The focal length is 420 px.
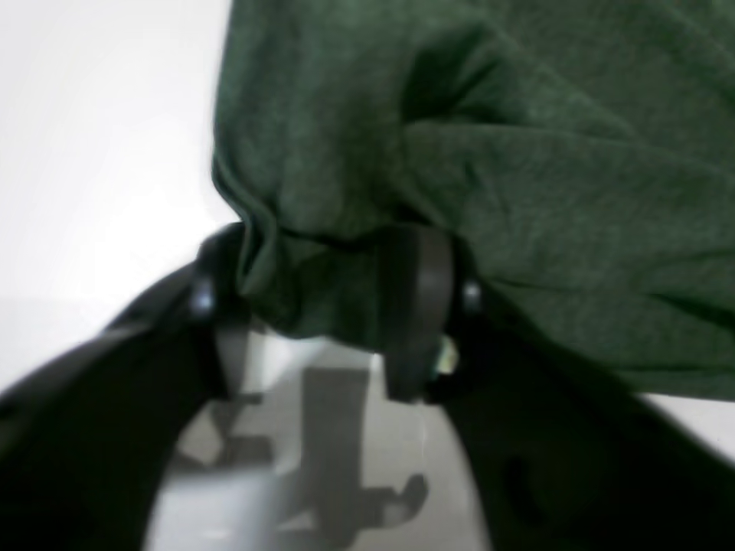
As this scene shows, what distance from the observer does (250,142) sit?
0.11m

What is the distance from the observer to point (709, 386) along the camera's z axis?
144 millimetres

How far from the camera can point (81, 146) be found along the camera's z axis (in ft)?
0.33

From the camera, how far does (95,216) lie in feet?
0.34

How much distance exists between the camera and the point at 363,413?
0.12m

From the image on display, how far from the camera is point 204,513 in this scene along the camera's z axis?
115 millimetres

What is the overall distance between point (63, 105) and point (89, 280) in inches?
1.76

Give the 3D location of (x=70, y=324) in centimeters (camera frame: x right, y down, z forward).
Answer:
(-7.9, 1.3, 10.4)

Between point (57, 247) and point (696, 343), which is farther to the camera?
point (696, 343)

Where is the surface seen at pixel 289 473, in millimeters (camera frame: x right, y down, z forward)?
(-23, 59, 121)

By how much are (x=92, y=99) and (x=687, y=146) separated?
178mm

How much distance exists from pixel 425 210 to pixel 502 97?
0.04 m

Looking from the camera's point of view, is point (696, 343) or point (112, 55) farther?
point (696, 343)

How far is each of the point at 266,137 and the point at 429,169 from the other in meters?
0.05

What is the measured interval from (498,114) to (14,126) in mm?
130

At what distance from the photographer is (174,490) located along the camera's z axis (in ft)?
0.37

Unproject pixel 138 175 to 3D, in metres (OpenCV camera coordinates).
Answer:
(-0.060, -0.026, 0.105)

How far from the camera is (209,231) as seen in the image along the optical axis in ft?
0.36

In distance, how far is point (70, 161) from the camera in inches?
3.95
